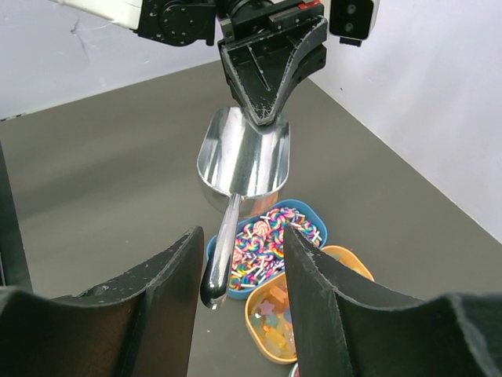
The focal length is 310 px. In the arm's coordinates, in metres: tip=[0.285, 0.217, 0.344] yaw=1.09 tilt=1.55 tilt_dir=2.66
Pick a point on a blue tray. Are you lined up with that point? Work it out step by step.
Blue tray: pixel (238, 294)
Where the gripper would land, going straight down: (224, 360)
Offset right in the picture: about 0.014 m
Offset up in the picture: about 0.082 m
Picture right, in the arm's axes = (cos(yaw), sin(yaw)) = (cos(1.09), sin(1.09)) = (0.462, 0.887)
Picture up, in the arm's axes = (-sin(yaw), cos(yaw)) = (-0.887, 0.462)
Move = offset right * picture right + offset up * picture up = 0.014 * (0.462, 0.887) + 0.082 * (-0.887, 0.462) = (-0.066, 0.050) m
Goal = tip + move = (0.285, 0.217) + (-0.066, 0.050) = (0.219, 0.267) m
Distance to move = sqrt((-0.066)^2 + 0.050^2) = 0.083 m
Lined up (within 0.02 m)? 0.083 >= 0.02, so no
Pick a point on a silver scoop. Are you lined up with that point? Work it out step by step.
Silver scoop: pixel (243, 160)
Where the gripper would land, going straight down: (224, 360)
Offset right in the picture: about 0.001 m
Offset up in the picture: about 0.069 m
Picture right, in the arm's axes = (cos(yaw), sin(yaw)) = (cos(1.09), sin(1.09)) = (0.462, 0.887)
Picture up, in the arm's axes = (-sin(yaw), cos(yaw)) = (-0.887, 0.462)
Move = offset right * picture right + offset up * picture up = 0.001 * (0.462, 0.887) + 0.069 * (-0.887, 0.462) = (-0.061, 0.033) m
Goal = tip + move = (0.285, 0.217) + (-0.061, 0.033) = (0.224, 0.250) m
Distance to move = sqrt((-0.061)^2 + 0.033^2) = 0.069 m
Lined up (within 0.02 m)? 0.069 >= 0.02, so no
